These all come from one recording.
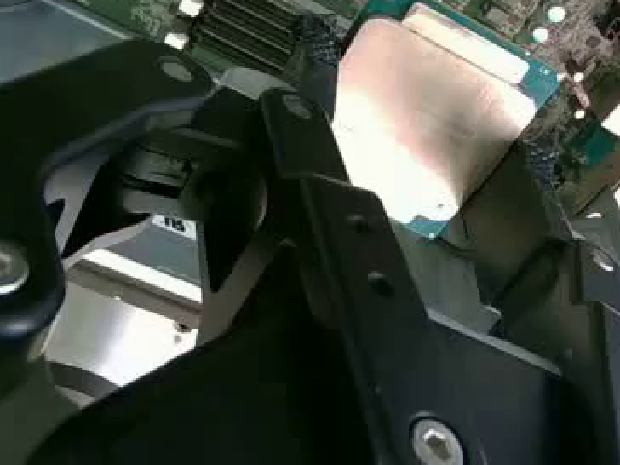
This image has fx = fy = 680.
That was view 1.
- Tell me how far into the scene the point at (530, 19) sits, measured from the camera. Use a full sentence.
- The point at (530, 19) has a depth from the camera of 0.308 metres.
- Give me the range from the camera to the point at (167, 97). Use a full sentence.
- The range from the camera to the point at (167, 97) is 0.098 metres.
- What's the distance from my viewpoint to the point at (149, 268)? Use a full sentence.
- The point at (149, 268) sits 0.228 metres from the camera.
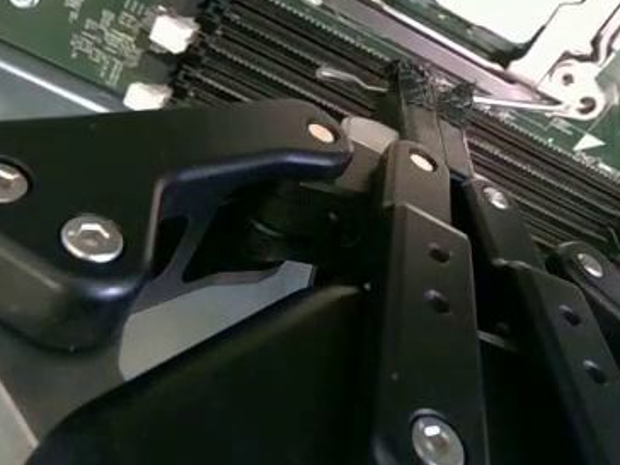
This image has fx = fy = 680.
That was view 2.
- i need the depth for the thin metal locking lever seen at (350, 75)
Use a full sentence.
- The thin metal locking lever seen at (350, 75) appears at a camera distance of 0.178 metres.
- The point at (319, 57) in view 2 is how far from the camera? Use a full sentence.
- The point at (319, 57) in view 2 lies at roughly 0.176 metres from the camera.
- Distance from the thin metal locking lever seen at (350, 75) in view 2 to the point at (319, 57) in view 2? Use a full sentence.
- Taking depth into account, the point at (319, 57) in view 2 and the thin metal locking lever seen at (350, 75) in view 2 are 0.010 metres apart.
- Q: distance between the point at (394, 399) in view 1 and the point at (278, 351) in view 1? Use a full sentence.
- A straight line from the point at (394, 399) in view 1 to the point at (278, 351) in view 1 would be 0.015 metres long.
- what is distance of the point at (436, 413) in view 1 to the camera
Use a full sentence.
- From the lens, the point at (436, 413) in view 1 is about 0.067 metres away.
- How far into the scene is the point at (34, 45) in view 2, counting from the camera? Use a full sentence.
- The photo places the point at (34, 45) in view 2 at a depth of 0.185 metres.
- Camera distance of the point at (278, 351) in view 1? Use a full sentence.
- The z-distance from the camera to the point at (278, 351) in view 1 is 0.075 metres.
